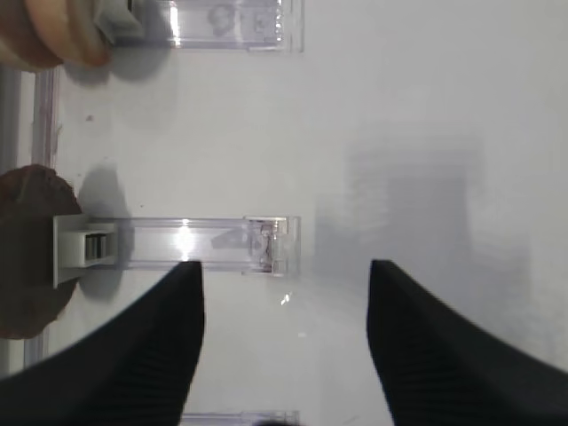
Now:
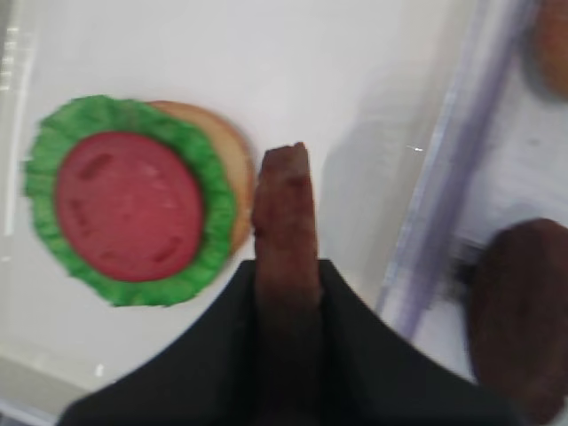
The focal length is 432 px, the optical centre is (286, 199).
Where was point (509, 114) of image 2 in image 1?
[55, 101]
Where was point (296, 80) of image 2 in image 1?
out of view
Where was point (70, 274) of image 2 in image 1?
out of view
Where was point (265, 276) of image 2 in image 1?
moved
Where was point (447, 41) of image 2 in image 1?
out of view
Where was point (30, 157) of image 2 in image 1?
out of view
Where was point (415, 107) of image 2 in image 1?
out of view
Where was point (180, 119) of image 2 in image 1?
out of view
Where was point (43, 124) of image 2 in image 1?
out of view
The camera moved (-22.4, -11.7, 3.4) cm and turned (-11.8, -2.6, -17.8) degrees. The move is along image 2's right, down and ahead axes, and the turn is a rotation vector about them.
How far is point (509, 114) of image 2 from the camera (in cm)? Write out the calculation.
Match in image 1: (55, 101)
Lens distortion: small
Without the rotation = (55, 101) rotated by (11.8, 2.6, 17.8) degrees = (118, -64)
Shift in x = 118 - 509 = -391 px
Pixels from centre = 118 - 286 = -168 px
Depth = (focal length * move right - pixels from centre * move ahead) / shift = (432 * (-22.4) - (-168) * 3.4) / (-391) = (-9676.8 - (-571.2)) / (-391) = -9105.6 / (-391) = 23.3 cm
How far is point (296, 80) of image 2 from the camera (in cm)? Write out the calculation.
Match in image 1: out of view, so can't triangulate
Depth by eye ~ 24.1 cm
